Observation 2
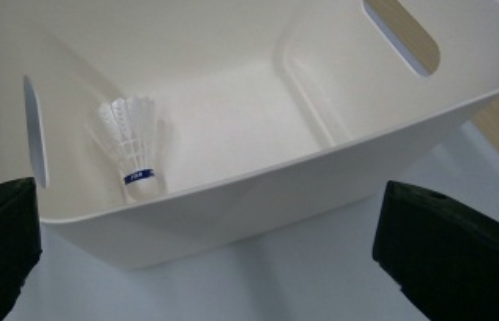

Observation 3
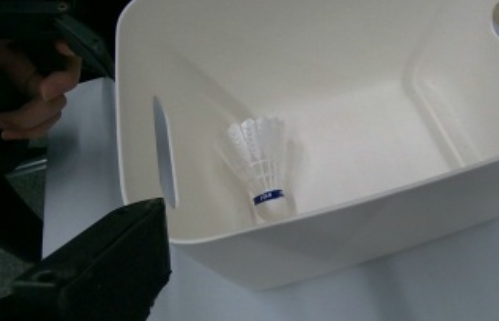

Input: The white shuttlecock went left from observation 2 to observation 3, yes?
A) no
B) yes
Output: A
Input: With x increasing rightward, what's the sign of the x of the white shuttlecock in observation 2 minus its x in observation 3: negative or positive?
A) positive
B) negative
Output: B
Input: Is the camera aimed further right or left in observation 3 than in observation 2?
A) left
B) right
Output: A
